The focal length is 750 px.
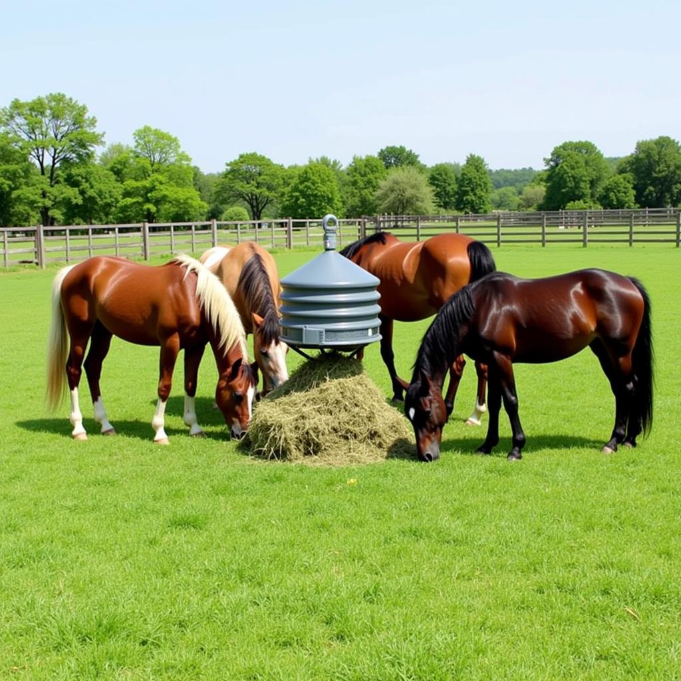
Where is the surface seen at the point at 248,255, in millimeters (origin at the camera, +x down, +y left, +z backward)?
(-996, 1081, -8844)

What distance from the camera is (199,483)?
5.84 meters

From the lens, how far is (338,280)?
21.8 ft

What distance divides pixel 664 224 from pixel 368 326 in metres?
36.7

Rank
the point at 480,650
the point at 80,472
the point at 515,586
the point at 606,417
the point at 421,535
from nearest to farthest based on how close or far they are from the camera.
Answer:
the point at 480,650, the point at 515,586, the point at 421,535, the point at 80,472, the point at 606,417

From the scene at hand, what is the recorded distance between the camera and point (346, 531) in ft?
15.6

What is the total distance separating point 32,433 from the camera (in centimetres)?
766

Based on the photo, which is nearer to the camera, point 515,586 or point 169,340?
point 515,586

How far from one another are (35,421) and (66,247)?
2288 cm

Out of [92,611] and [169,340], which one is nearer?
[92,611]

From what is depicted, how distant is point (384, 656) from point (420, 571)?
0.93 metres

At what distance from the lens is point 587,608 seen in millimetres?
3682

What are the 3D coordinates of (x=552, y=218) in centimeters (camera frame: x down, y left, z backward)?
(-702, -1219, -4334)

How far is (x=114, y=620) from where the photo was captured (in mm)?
3600

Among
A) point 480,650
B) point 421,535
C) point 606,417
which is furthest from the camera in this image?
point 606,417

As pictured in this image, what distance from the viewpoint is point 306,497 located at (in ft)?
18.0

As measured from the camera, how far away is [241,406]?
7227 millimetres

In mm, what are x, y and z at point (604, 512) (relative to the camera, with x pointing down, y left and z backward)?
(1141, -1755, -5000)

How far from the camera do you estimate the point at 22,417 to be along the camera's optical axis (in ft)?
27.7

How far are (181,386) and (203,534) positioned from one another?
5.89m

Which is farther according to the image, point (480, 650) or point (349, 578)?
point (349, 578)

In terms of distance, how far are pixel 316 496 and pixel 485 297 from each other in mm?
2283

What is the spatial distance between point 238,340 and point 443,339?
6.71 ft
